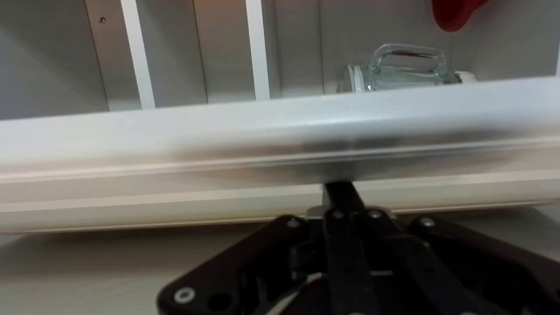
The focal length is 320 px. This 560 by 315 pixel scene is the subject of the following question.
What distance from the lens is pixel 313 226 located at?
127mm

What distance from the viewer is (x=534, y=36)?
405 mm

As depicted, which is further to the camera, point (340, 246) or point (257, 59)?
point (257, 59)

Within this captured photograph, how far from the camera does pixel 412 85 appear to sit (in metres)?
0.54

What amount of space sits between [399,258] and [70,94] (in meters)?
0.66

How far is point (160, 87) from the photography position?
1.536ft

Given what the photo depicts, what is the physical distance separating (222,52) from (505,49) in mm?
486

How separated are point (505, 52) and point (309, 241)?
497 millimetres

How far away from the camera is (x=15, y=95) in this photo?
474 millimetres

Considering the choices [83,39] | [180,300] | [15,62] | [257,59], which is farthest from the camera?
[83,39]

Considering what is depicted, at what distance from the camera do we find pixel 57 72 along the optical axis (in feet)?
1.84

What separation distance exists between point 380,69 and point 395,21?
0.17 m

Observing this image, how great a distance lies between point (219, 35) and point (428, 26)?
0.41 meters

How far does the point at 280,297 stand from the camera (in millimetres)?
115

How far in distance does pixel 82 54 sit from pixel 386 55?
567 millimetres

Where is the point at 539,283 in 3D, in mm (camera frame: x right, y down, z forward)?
(72, 35, 90)

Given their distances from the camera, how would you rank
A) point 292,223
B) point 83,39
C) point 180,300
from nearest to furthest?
point 180,300 < point 292,223 < point 83,39

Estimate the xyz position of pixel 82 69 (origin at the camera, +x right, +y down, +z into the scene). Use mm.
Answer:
(-384, -173, 620)

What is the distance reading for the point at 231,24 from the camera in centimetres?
63.9

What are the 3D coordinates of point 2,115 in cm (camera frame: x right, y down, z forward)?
(-39.5, -6.2, 45.4)

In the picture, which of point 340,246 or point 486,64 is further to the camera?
point 486,64

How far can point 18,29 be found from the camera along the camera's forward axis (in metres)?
0.49

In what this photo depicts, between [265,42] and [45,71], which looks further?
[45,71]
